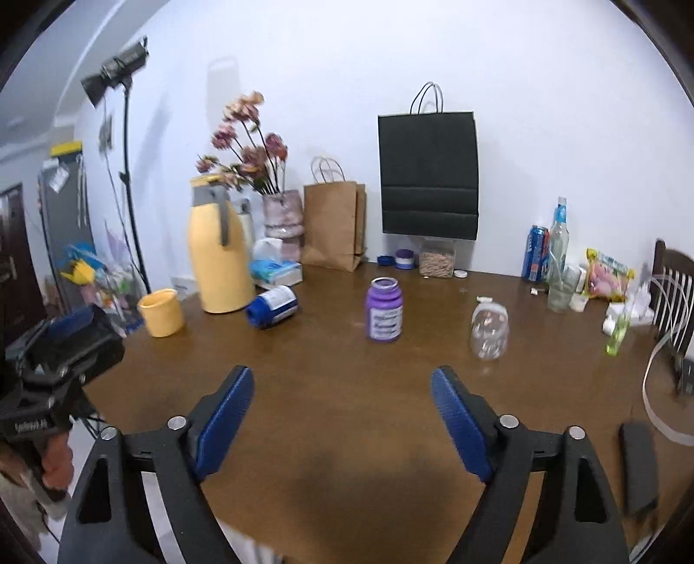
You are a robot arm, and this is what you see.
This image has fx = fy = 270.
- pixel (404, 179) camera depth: 617 mm
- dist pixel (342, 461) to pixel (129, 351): 498 mm
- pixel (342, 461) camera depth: 247 mm
